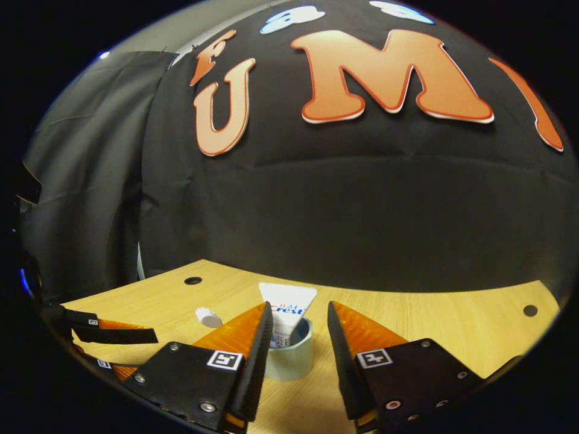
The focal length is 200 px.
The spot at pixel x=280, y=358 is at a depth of 129 millimeters.
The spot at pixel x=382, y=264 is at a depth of 323 millimeters.
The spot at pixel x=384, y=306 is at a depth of 289 millimeters.
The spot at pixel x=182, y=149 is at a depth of 573 millimeters.
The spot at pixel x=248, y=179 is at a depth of 436 millimeters.
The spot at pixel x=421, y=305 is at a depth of 260 millimeters.
